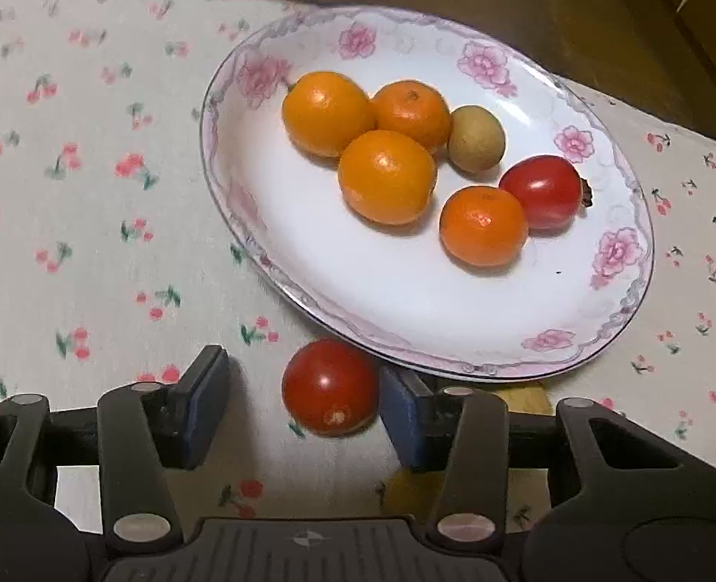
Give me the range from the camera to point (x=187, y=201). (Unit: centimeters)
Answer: About 19.7 cm
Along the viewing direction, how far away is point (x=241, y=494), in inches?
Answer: About 6.0 in
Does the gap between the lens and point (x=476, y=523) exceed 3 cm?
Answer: Yes
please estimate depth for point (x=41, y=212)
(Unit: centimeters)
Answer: About 17.6 cm
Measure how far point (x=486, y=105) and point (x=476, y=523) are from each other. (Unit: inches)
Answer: About 9.0 in
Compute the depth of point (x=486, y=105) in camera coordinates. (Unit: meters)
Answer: About 0.254 m
